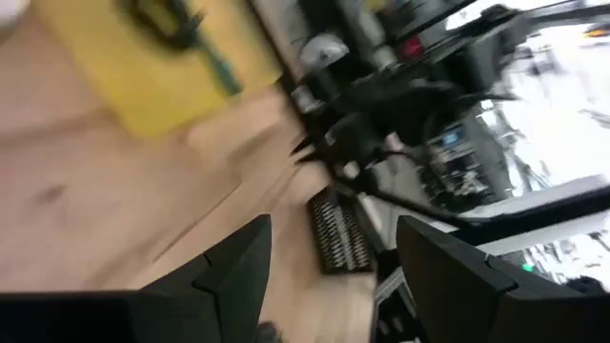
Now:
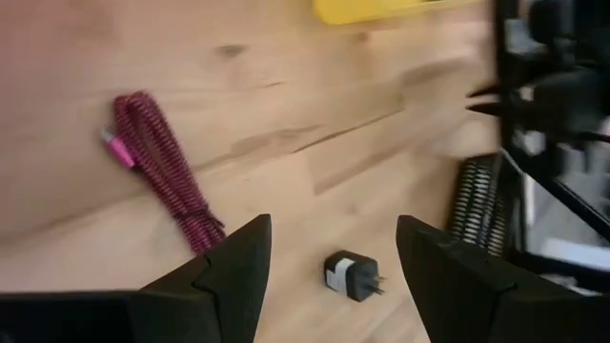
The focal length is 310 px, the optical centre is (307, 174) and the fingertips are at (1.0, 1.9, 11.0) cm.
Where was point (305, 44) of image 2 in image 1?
[132, 160]
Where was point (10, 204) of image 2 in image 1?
out of view
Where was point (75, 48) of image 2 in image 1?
out of view
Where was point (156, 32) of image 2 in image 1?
out of view
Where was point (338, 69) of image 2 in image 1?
[171, 170]
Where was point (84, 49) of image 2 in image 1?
out of view
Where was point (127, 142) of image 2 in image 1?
out of view
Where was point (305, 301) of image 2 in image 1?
out of view
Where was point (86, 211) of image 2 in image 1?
out of view
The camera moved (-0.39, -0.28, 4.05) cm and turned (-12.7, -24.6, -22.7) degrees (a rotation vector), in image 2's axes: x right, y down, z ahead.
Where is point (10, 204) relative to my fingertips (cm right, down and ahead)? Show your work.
Match in image 1: out of view, so can't triangulate
Depth by eye ≈ 14.6 cm
Right of the camera ≈ -14.2 cm
Down from the camera ≈ 1.4 cm
Offset = (right, down, depth) − fingertips = (-14.2, 1.4, 14.6) − (1.0, 1.9, 11.0) = (-15.2, -0.5, 3.6) cm
Between the fingers? no
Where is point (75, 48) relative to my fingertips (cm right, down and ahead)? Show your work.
Match in image 1: out of view, so can't triangulate
Depth by eye ≈ 15.7 cm
Right of the camera ≈ -11.9 cm
Down from the camera ≈ -6.5 cm
Offset = (right, down, depth) − fingertips = (-11.9, -6.5, 15.7) − (1.0, 1.9, 11.0) = (-12.9, -8.4, 4.7) cm
Between the fingers? no
